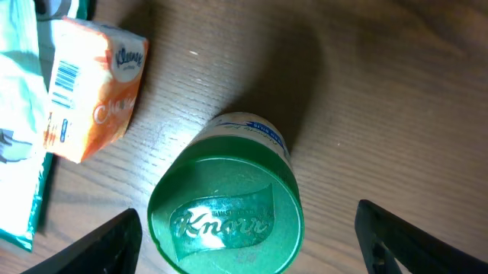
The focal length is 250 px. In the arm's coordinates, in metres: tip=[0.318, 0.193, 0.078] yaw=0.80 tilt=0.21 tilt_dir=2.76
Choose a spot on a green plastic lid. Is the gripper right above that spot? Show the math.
Green plastic lid: at (226, 215)
Spot straight below the gripper: (242, 218)
Gap right in the image ~ -0.006 m
Gap up in the image ~ 0.001 m
Image right, in the arm's axes = (cos(yaw), sin(yaw)) = (cos(0.80), sin(0.80)) = (0.697, 0.717)
Image up, in the arm's axes = (-sin(yaw), cos(yaw)) = (-0.717, 0.697)
Move = gap right * image right + gap up * image up = -0.006 * (0.697, 0.717) + 0.001 * (-0.717, 0.697) = (-0.005, -0.004) m
Goal = tip + move = (0.318, 0.193) + (-0.005, -0.004) = (0.313, 0.189) m
Length of the move = sqrt((-0.005)**2 + (-0.004)**2) = 0.006 m
Lined up (within 0.02 m)? 0.006 < 0.02, so yes
